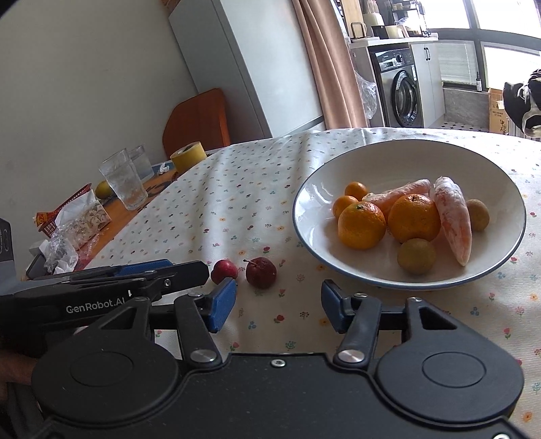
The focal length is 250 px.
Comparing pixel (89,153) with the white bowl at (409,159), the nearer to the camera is the white bowl at (409,159).
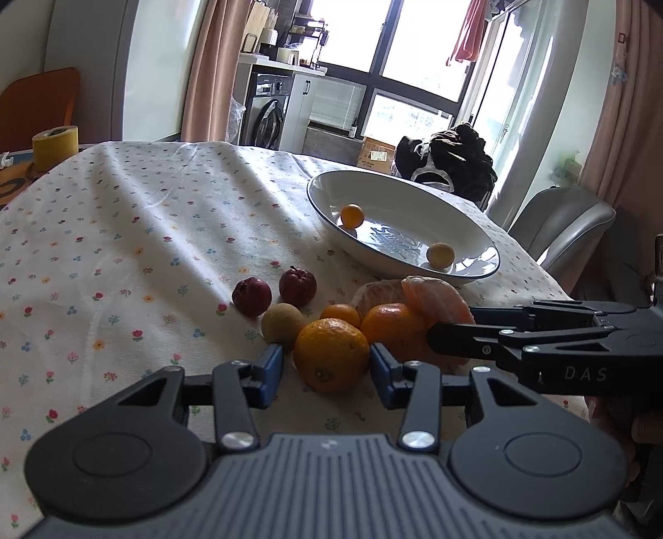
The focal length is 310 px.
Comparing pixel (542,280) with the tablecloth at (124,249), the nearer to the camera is the tablecloth at (124,249).
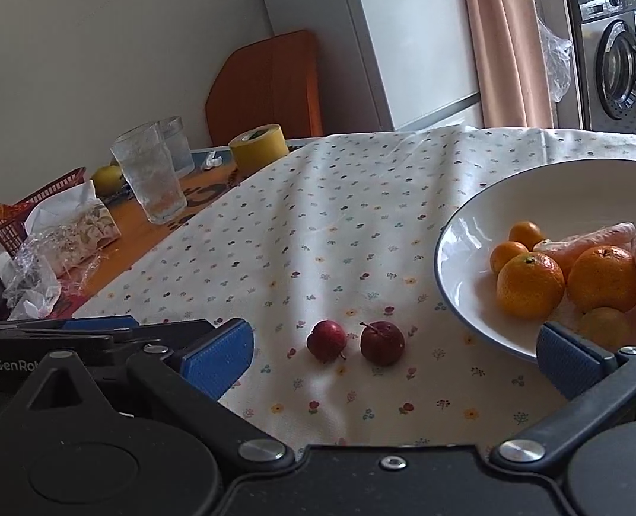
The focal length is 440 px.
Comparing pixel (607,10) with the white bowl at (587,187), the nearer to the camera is the white bowl at (587,187).
